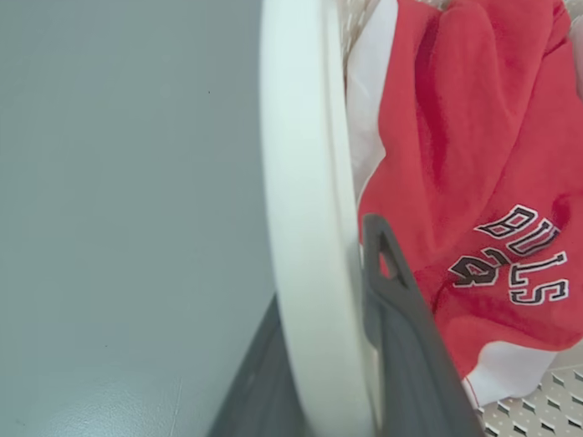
1. Calculate the distance from the surface at (467, 114) to the red jersey at (503, 170). Answer in inches. Number only.
1.0
2. Guess how far the red jersey at (503, 170) is from the lens. Answer in inches. Number only.
5.4
3. does the surface at (368, 91) sit further than 2.3 inches away from the lens
yes
4. Is the separation between the surface at (215, 247) and the camera under 5 inches?
no
5. Order the surface at (432, 195) and the surface at (187, 327) by distance to the camera: which is closest?
surface at (432, 195)
